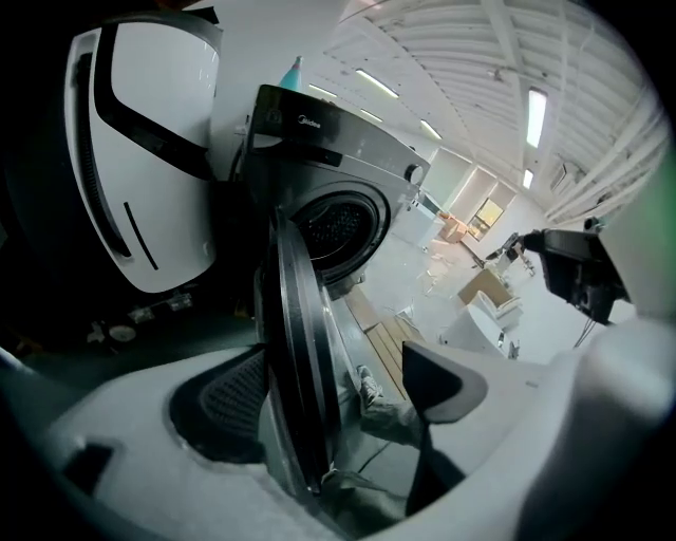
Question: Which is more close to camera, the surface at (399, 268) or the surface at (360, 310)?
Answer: That's the surface at (360, 310).

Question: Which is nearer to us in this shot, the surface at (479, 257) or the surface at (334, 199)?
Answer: The closer one is the surface at (334, 199).

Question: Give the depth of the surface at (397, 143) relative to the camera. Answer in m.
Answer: Around 0.355 m.

